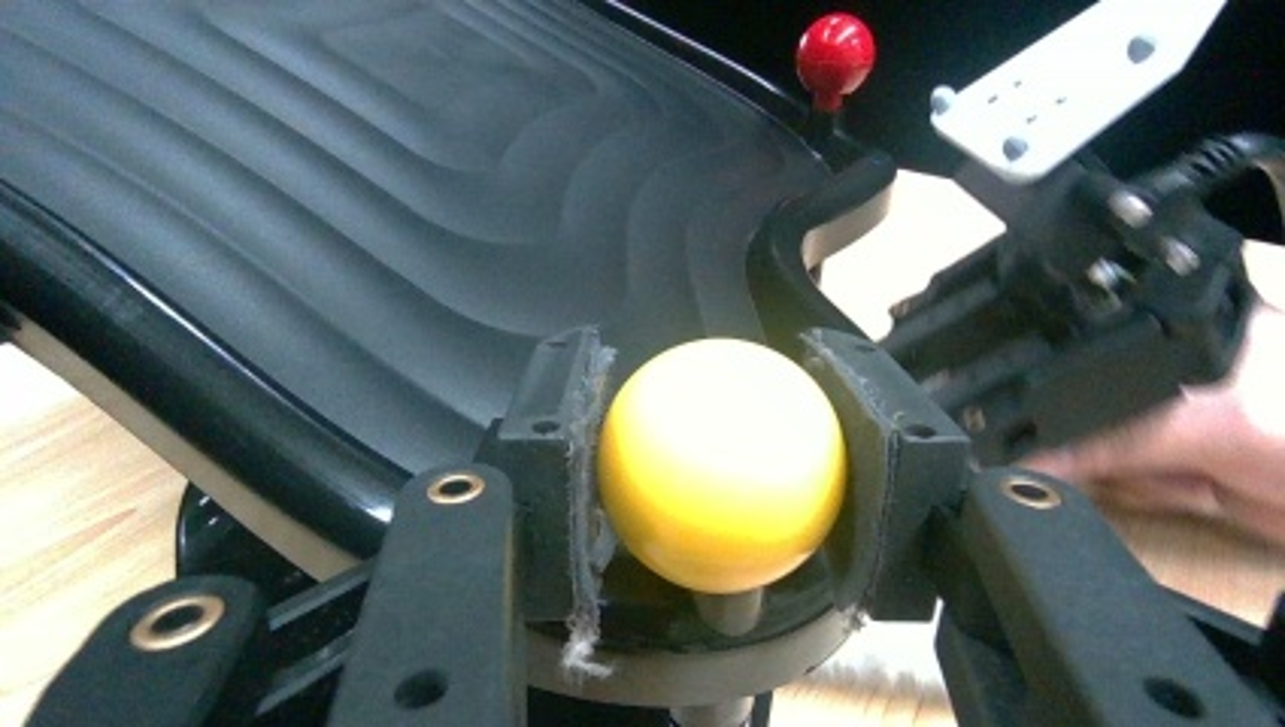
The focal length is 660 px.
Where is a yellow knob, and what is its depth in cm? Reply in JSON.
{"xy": [722, 461], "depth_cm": 8.0}
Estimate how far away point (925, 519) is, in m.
0.077
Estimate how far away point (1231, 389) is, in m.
0.176
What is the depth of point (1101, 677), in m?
0.047
